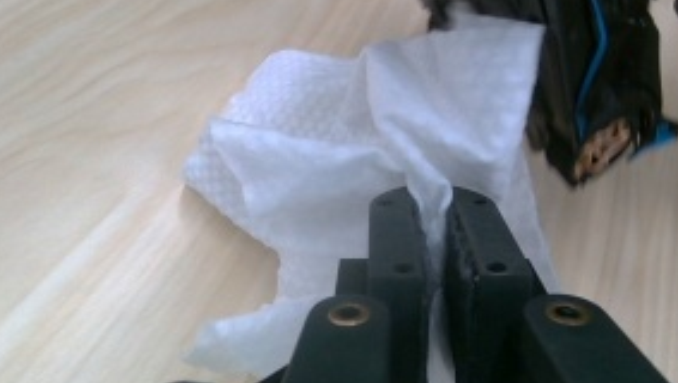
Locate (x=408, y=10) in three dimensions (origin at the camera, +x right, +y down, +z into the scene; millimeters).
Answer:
(30, -78, 225)

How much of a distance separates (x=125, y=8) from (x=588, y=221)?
180mm

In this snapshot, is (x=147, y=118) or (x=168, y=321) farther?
(x=147, y=118)

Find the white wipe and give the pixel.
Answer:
(329, 140)

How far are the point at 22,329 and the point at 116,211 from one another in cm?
3.5

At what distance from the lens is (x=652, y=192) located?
0.212 metres

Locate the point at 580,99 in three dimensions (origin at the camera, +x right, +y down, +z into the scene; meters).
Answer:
(0.049, -0.019, 0.102)

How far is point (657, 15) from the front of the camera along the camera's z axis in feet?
0.981

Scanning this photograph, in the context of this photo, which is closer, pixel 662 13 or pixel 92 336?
pixel 92 336

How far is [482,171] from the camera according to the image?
0.334 ft

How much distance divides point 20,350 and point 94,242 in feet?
0.095

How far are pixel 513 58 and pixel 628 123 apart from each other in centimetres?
3.0

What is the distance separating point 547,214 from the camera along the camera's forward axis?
7.34 inches

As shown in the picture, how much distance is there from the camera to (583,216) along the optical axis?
0.192 m

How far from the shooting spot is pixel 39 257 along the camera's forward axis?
0.130m

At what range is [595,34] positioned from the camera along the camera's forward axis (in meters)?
0.094

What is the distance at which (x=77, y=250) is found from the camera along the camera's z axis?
13.3 cm

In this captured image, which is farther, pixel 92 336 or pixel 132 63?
pixel 132 63
